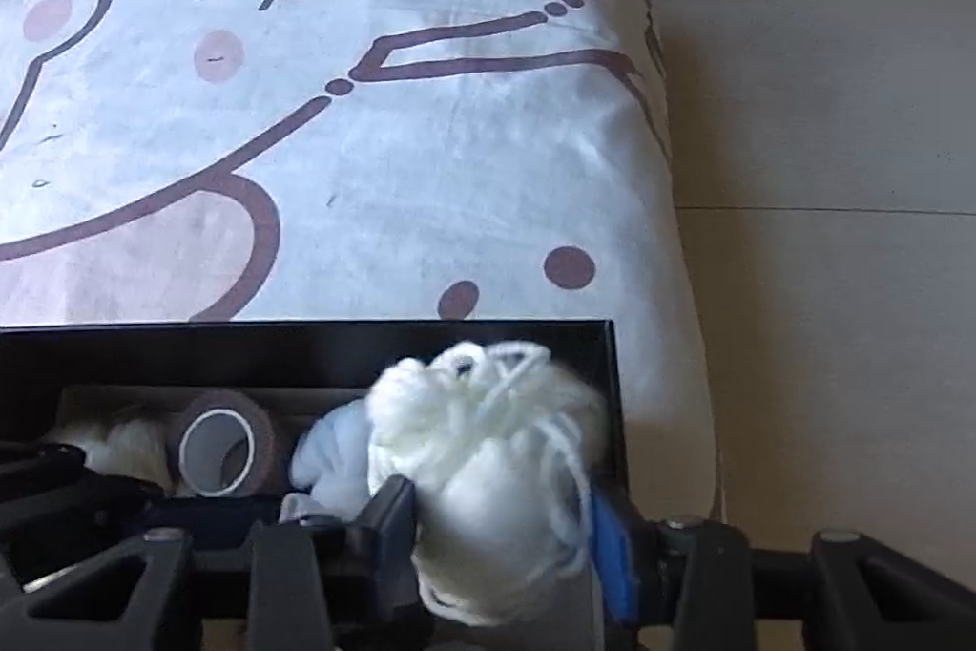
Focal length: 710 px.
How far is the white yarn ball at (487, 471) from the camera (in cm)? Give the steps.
True size ≈ 5.5 cm
Edge pixels: (485, 349), (491, 625)
Size in pixels = √((491 - 485)² + (625 - 349)²) = 276 px
Distance = focal length · true size / size in pixels = 710 · 5.5 / 276 = 14.1 cm
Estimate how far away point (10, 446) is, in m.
0.158
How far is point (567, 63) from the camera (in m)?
0.335
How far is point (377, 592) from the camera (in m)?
0.094
